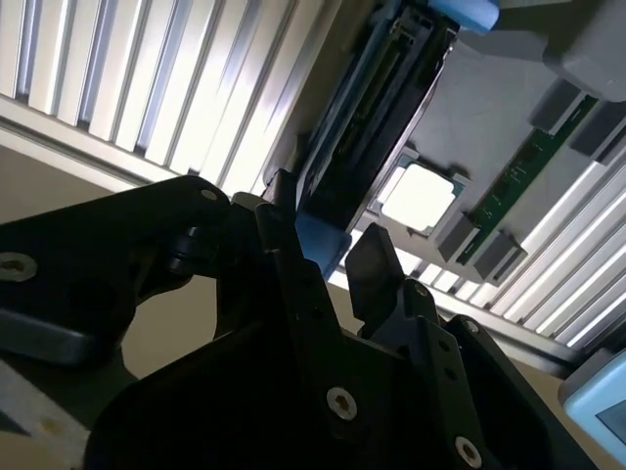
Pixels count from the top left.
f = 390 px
Input: Range to point [583, 228]?
Output: approximately 11.9 inches
Input: Tell me if point [599, 198] is nearer to the camera than 17 inches. True or false?
Output: true
Input: Depth estimate for point [115, 45], please.
Output: approximately 10.0 inches
Input: Work out how far point [336, 355] is from the camera's viewpoint.
Output: approximately 2.9 inches
Input: Let me know whether point [226, 203] is farther from the camera than 6 inches. True or false?
Output: false
Input: From where this photo was taken, how far away is point [48, 92]?
Output: approximately 10.6 inches
Input: Depth of point [327, 253] from the viewer?
Output: approximately 5.3 inches
